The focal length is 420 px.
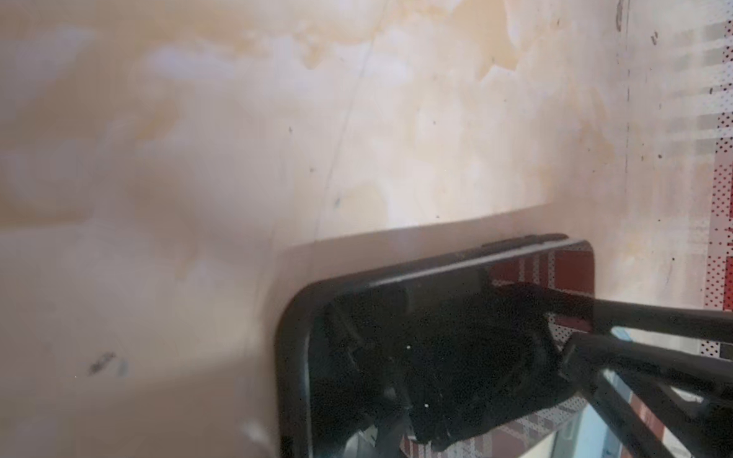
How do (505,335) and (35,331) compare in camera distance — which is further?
(505,335)

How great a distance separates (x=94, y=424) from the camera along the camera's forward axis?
0.236ft

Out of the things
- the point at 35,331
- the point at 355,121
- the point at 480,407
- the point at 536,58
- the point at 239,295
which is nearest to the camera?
the point at 35,331

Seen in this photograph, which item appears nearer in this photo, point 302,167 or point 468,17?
point 302,167

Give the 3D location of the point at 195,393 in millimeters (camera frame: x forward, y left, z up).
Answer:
(83, 34, -31)

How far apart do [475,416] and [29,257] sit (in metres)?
0.122

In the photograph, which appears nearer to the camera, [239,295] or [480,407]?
[239,295]

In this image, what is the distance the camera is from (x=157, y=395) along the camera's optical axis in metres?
0.078

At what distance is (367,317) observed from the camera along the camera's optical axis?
10.4 cm

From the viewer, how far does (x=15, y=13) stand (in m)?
0.064

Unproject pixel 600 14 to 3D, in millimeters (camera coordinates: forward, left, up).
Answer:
(220, -123, 105)

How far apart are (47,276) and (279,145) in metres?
0.048

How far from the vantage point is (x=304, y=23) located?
0.098 metres

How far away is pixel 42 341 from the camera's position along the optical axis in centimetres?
6.7

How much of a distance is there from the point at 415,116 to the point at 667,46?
0.305 metres

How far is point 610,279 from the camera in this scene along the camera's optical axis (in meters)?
0.252

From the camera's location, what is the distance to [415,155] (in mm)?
125

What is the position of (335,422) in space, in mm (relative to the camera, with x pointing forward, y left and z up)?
(99, 7, -44)

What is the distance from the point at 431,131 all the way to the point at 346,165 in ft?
0.117

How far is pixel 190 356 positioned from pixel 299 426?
2.9cm

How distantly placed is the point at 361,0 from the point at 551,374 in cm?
14.3

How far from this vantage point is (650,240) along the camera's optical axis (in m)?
0.310

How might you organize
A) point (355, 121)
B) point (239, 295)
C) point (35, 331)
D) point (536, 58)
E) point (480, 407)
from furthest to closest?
point (536, 58), point (480, 407), point (355, 121), point (239, 295), point (35, 331)
